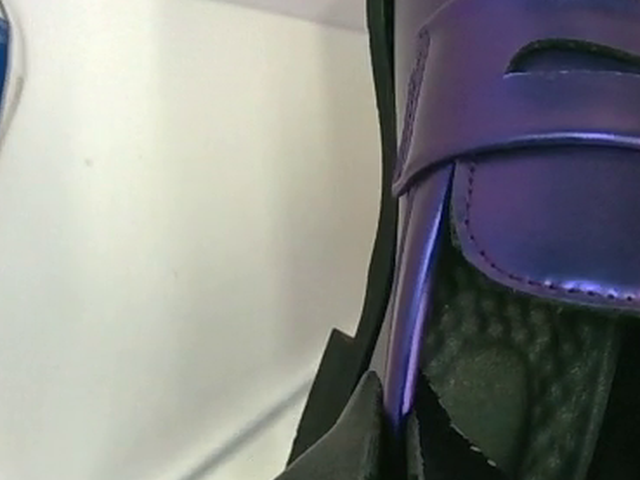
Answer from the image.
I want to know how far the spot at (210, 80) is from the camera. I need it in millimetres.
Roughly 685 mm from the viewpoint.
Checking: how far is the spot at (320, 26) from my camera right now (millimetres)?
Roughly 765 mm.
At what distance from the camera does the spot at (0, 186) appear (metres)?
Approximately 0.575 m.
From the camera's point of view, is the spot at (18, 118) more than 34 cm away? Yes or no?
Yes
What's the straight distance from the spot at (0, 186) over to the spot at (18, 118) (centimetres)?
Estimated: 6.5 cm.
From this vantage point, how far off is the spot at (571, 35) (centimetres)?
I'd estimate 11.6 cm.
